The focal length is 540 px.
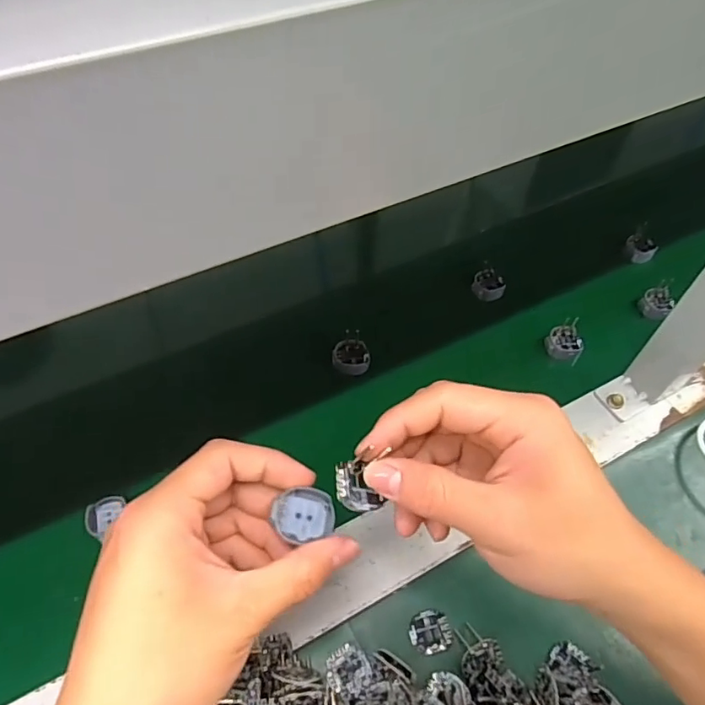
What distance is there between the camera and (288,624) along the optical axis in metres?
0.32

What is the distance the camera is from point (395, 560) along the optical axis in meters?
0.33

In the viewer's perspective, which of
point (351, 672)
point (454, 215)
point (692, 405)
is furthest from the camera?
point (454, 215)

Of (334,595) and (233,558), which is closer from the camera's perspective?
(233,558)

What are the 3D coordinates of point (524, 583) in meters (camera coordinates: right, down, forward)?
(0.069, 0.093, 0.219)

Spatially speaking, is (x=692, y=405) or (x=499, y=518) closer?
(x=499, y=518)

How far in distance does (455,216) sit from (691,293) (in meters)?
0.99

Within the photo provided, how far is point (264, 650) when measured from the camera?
0.29 metres

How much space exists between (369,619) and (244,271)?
74.9 centimetres

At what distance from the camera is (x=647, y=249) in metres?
0.50

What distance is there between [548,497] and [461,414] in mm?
46

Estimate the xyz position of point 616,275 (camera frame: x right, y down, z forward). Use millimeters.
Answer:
(238, -70, 493)

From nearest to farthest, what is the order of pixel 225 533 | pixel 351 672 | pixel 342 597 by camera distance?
1. pixel 225 533
2. pixel 351 672
3. pixel 342 597

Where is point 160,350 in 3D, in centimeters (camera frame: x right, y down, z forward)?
(-32.9, -0.4, 93.3)

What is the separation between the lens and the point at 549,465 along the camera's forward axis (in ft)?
0.71

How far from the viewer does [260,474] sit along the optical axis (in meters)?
0.24

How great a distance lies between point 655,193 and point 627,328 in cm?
24.1

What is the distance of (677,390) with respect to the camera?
0.41 m

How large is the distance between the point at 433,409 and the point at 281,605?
0.10 m

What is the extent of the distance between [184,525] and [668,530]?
31.0 centimetres

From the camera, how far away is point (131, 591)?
0.650 ft

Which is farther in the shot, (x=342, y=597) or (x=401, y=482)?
(x=342, y=597)
